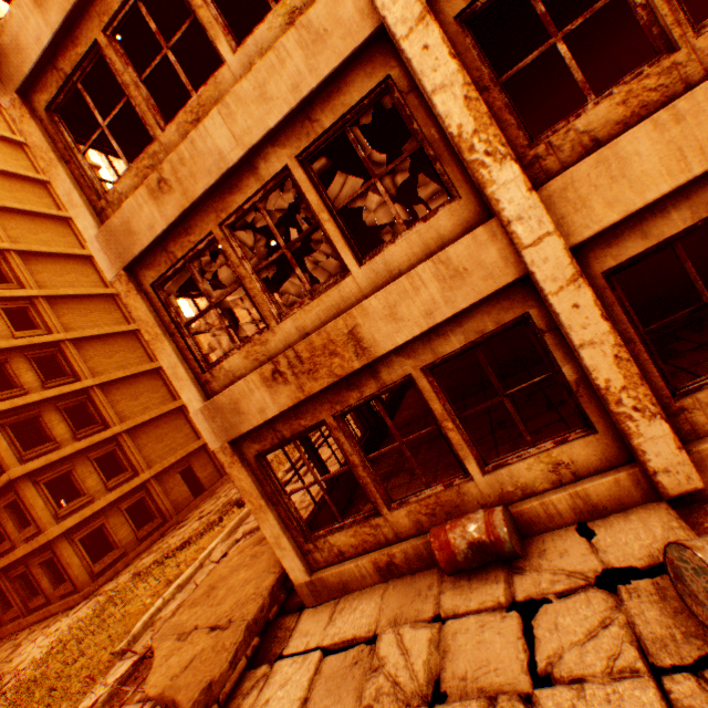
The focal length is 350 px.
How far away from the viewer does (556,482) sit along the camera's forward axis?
4.18 metres

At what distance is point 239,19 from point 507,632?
965 cm

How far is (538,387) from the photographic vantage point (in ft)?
23.8

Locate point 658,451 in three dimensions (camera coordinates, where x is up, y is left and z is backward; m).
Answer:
(-1.01, -3.13, -3.64)

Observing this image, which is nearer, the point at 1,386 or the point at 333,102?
the point at 333,102

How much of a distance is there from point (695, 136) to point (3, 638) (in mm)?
30405

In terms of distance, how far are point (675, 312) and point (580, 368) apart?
5021 millimetres

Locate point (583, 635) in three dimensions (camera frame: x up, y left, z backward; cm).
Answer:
(-232, -189, -292)

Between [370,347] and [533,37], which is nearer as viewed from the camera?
[370,347]

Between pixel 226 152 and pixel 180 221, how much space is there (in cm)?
117

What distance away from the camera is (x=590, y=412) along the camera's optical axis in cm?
393

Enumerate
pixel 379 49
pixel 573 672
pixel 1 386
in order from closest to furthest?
pixel 573 672 → pixel 379 49 → pixel 1 386

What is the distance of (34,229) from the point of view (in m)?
22.4

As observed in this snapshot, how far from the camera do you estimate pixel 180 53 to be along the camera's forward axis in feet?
20.5

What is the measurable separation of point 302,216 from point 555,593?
7459mm

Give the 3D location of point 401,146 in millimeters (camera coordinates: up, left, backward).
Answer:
(4211, -955, -7188)

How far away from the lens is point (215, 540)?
1058 cm

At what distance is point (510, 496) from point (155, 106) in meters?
6.92

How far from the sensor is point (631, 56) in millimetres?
8602

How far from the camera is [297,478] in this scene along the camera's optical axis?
12.3 meters

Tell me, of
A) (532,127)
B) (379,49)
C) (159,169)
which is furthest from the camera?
(532,127)

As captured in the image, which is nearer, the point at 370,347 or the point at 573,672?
the point at 573,672

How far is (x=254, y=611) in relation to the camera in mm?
5211
